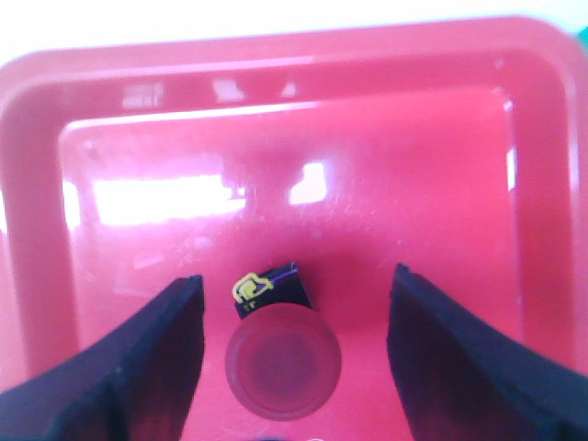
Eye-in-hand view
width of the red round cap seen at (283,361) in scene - 0.037 m.
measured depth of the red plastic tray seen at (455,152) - 0.221 m.
